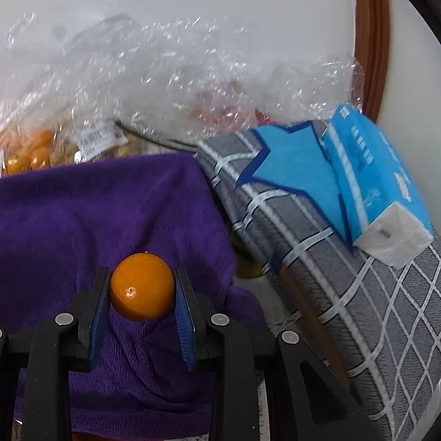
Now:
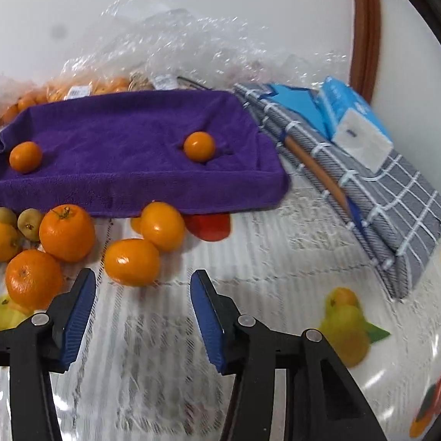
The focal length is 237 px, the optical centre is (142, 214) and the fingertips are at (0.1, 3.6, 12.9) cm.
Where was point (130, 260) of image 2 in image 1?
out of view
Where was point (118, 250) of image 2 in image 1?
out of view
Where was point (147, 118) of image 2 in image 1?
[66, 214]
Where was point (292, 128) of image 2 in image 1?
[296, 262]
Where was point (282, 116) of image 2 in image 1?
[280, 231]
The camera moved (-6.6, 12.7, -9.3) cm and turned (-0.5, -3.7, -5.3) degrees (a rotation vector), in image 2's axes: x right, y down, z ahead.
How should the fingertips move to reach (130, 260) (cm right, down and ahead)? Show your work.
Match in image 1: out of view, so can't triangulate
Estimated depth ≈ 14.3 cm
Right of the camera = (x - centre x) · depth / focal length = (130 - 142) · 14.3 / 237 = -0.7 cm
Down from the camera = (y - centre y) · depth / focal length = (260 - 214) · 14.3 / 237 = 2.8 cm
From the fingertips = (right, down, depth) - fingertips = (-0.7, 2.8, 14.3) - (0.1, 3.6, 12.9) = (-0.8, -0.8, 1.4) cm
Would the fingertips close on that exact spot? no
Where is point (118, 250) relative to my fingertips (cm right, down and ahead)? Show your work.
Match in image 1: out of view, so can't triangulate
Estimated depth ≈ 14.8 cm
Right of the camera = (x - centre x) · depth / focal length = (118 - 142) · 14.8 / 237 = -1.5 cm
Down from the camera = (y - centre y) · depth / focal length = (250 - 214) · 14.8 / 237 = 2.2 cm
From the fingertips = (right, down, depth) - fingertips = (-1.5, 2.2, 14.8) - (0.1, 3.6, 12.9) = (-1.6, -1.4, 1.9) cm
Would the fingertips close on that exact spot? no
